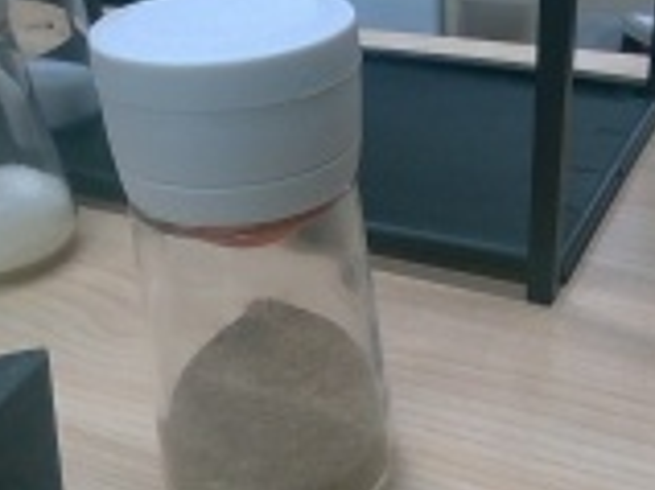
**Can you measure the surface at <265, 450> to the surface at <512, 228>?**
Approx. 0.209 m.

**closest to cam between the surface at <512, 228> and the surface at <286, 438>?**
The surface at <286, 438>.

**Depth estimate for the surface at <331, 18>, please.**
Approx. 0.227 m.

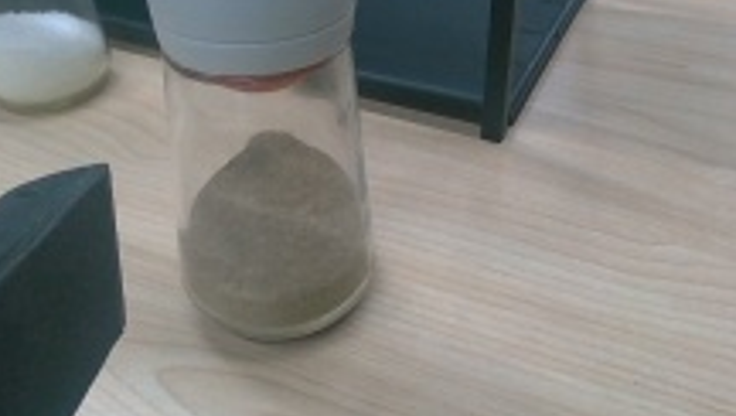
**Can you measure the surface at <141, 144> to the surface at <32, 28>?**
Approx. 0.089 m.

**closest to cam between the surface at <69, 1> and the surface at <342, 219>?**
The surface at <342, 219>.

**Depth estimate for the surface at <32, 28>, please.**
Approx. 0.397 m.

